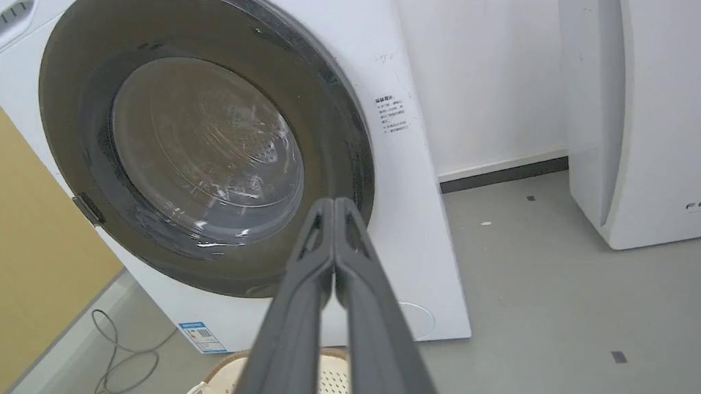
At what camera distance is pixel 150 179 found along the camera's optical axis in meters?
0.54

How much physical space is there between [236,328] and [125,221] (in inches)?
12.40

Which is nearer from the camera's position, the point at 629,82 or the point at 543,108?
the point at 629,82

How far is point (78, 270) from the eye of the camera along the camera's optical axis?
1.04m

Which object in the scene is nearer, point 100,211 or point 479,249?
point 100,211

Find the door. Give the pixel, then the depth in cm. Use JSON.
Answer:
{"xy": [77, 116], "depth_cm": 44.0}

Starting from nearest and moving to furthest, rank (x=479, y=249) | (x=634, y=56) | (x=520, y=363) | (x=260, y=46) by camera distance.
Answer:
(x=260, y=46) → (x=634, y=56) → (x=520, y=363) → (x=479, y=249)

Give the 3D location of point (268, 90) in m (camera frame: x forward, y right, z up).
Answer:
(0.387, -0.096, 0.126)

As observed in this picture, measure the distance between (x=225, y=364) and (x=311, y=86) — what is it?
497 mm

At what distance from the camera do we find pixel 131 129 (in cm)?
48.9

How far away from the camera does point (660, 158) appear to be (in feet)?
1.82

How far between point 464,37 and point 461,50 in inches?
1.09

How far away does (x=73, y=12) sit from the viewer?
345 mm

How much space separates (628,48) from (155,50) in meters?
0.63

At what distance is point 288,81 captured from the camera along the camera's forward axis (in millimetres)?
370

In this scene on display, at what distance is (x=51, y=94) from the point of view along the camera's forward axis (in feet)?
1.35

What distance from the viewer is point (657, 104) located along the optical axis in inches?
19.95

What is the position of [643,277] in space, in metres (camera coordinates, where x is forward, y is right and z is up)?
(0.634, 0.535, -0.146)
